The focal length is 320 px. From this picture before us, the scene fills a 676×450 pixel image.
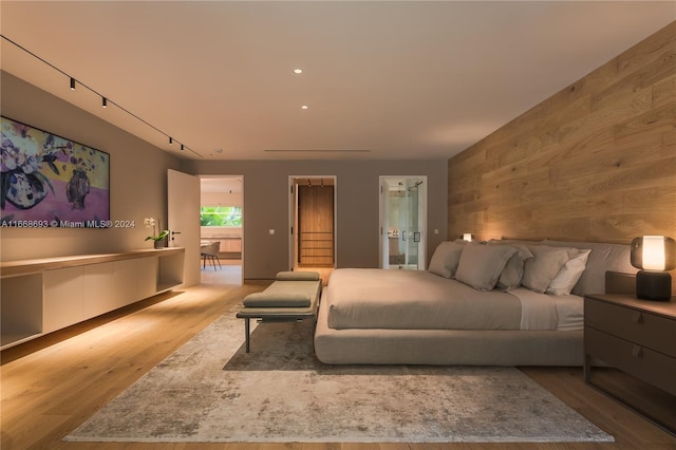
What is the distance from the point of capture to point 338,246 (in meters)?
6.46

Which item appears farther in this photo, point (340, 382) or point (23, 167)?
point (23, 167)

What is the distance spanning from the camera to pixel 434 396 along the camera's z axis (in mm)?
2057

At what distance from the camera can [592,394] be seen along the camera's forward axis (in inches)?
83.2

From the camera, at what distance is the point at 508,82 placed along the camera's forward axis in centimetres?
304

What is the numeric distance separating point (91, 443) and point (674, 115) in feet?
12.9

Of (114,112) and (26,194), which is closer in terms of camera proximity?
(26,194)

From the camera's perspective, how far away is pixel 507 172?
4133 mm

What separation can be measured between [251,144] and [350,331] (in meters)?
3.78

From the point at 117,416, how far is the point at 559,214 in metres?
3.89

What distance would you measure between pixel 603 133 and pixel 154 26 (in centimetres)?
353

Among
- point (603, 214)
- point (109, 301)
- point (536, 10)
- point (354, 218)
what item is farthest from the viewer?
point (354, 218)

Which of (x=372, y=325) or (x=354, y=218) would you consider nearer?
(x=372, y=325)

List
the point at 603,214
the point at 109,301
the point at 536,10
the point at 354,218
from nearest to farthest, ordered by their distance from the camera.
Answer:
the point at 536,10 < the point at 603,214 < the point at 109,301 < the point at 354,218

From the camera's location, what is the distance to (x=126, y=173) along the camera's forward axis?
182 inches

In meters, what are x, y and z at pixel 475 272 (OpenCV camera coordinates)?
(1.27, 0.43, 2.96)

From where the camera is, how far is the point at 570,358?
95.9 inches

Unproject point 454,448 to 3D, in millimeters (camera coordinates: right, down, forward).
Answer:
(573, 1097, 1583)

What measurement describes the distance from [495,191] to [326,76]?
2858 mm

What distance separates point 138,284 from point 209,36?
330 cm

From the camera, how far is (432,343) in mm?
2449

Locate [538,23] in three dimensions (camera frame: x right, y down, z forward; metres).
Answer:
(1.34, -1.35, 2.16)

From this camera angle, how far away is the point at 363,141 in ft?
16.5
